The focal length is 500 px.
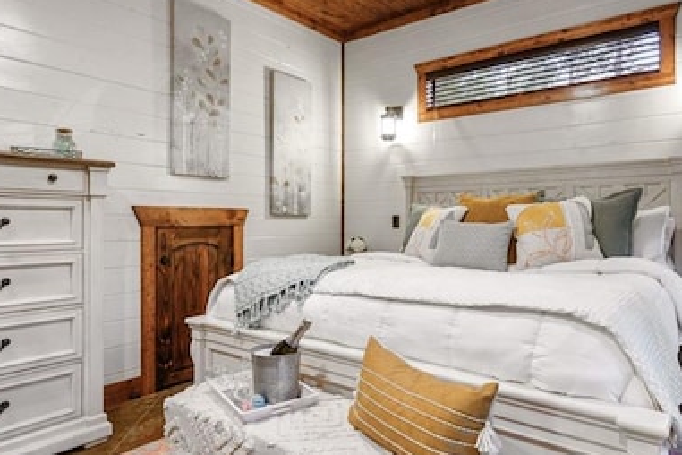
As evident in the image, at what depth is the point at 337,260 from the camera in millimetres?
2521

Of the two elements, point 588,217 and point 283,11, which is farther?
point 283,11

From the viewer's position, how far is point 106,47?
310 cm

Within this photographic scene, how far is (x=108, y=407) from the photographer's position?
305 centimetres

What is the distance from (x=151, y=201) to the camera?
10.8 feet

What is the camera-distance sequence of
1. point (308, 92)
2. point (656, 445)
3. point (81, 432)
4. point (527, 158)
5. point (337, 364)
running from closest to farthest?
point (656, 445) → point (337, 364) → point (81, 432) → point (527, 158) → point (308, 92)

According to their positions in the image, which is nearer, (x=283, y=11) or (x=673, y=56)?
(x=673, y=56)

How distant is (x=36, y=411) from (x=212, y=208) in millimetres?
1650

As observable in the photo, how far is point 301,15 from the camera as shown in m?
4.28

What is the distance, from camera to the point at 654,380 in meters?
1.33

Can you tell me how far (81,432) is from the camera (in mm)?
2500

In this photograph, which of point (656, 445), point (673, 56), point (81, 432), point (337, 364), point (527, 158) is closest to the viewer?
point (656, 445)

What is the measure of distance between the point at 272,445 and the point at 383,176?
3.14 meters

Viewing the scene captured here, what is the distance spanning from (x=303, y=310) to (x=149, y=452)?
1.05m

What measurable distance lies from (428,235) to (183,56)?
203 cm

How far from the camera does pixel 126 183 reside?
318 centimetres

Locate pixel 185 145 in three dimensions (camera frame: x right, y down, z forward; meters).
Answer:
(-1.04, -0.55, 3.47)

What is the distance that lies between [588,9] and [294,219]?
2.70 meters

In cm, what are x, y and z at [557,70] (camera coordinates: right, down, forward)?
(155, -112, 346)

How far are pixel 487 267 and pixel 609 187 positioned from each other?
3.97 feet

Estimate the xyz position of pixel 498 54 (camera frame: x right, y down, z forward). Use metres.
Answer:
(1.20, -1.31, 3.71)

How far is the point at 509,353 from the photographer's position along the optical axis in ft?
5.02
